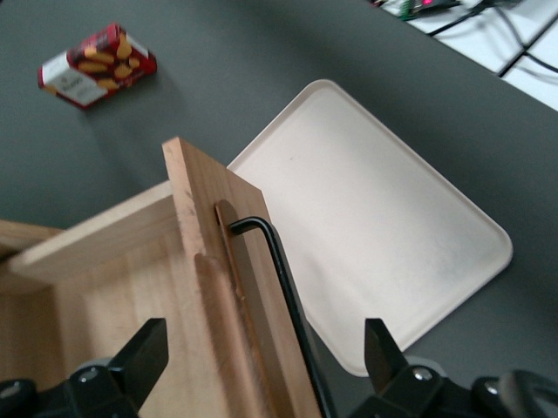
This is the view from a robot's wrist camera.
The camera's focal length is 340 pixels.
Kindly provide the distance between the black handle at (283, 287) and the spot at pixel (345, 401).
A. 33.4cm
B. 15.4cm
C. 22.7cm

A

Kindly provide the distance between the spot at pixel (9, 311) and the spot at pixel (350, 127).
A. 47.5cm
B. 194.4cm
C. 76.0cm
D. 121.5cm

A

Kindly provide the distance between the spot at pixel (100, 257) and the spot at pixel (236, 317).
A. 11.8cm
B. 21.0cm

B

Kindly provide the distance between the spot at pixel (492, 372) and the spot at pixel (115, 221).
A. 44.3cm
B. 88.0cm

A

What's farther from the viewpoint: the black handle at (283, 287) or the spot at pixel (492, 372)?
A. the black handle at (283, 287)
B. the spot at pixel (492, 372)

B

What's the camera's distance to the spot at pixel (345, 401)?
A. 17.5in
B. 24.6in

A

